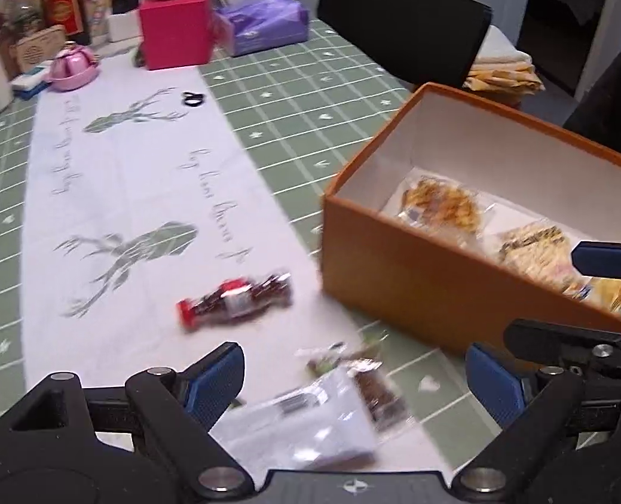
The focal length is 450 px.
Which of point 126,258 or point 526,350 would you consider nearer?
point 526,350

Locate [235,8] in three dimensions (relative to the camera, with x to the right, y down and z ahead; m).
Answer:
(-0.137, -0.416, 0.679)

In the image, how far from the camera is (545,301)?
25.7cm

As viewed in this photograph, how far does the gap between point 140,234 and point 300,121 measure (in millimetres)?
261

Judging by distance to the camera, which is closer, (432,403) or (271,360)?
(432,403)

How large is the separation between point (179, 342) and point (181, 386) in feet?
0.88

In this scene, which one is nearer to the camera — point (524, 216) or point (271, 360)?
point (271, 360)

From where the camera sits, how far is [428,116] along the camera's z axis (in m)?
0.45

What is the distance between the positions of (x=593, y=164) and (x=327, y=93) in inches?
15.23

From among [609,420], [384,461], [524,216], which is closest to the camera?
[609,420]

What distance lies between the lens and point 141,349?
353 mm

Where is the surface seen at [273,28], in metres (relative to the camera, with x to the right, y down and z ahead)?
(-0.071, -0.384, 0.702)

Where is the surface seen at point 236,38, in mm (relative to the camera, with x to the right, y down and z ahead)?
(-130, -357, 684)

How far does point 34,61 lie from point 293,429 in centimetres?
87.6

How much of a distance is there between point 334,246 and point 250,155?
0.24m

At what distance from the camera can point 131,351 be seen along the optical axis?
13.81 inches

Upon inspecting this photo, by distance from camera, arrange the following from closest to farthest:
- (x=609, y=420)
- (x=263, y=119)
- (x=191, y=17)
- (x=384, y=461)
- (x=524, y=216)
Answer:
1. (x=609, y=420)
2. (x=384, y=461)
3. (x=524, y=216)
4. (x=263, y=119)
5. (x=191, y=17)

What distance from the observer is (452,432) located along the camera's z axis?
0.30 m

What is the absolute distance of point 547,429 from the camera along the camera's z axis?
6.7 cm

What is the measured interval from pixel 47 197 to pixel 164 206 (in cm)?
16.9

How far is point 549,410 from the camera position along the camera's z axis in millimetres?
75

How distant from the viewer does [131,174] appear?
0.50 metres

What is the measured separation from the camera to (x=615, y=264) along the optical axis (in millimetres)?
190
